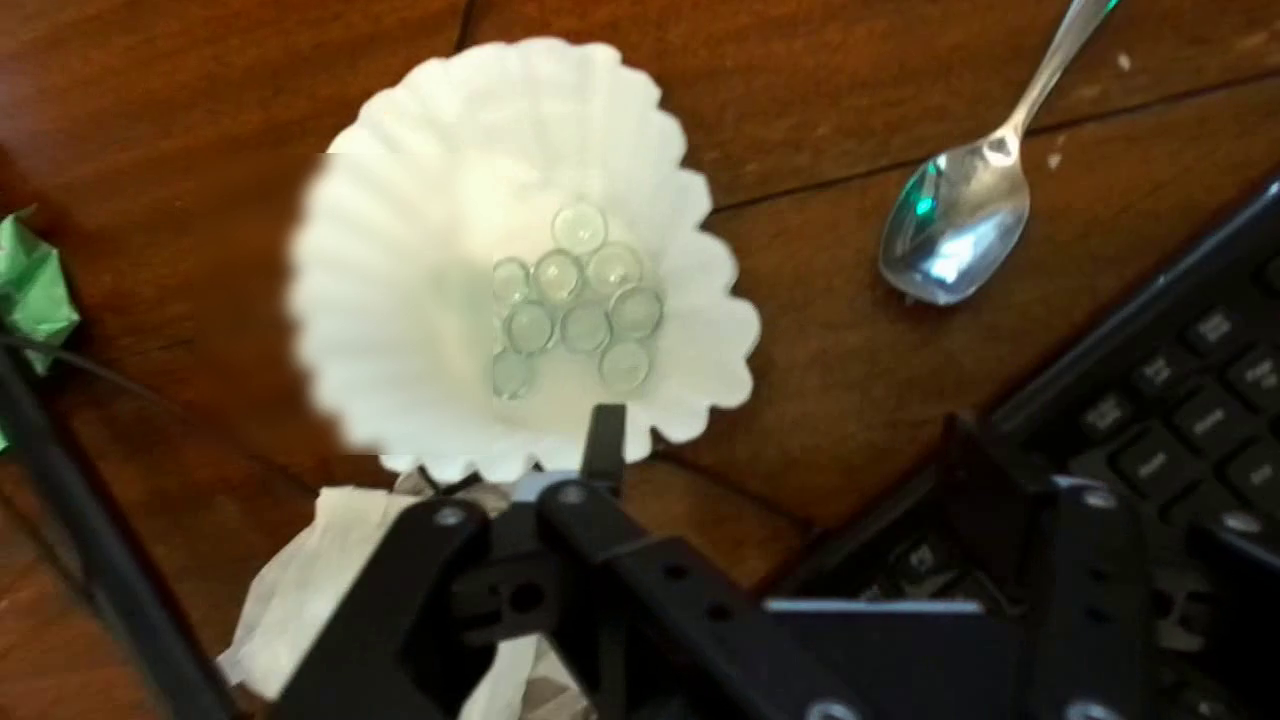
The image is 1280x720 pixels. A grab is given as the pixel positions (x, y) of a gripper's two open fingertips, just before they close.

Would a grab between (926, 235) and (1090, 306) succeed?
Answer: No

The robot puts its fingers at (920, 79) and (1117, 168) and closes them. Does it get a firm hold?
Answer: No

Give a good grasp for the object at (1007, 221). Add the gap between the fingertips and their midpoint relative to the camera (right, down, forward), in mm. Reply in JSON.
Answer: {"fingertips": [[885, 160], [1051, 253]], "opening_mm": 60, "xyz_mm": [104, -51, 238]}

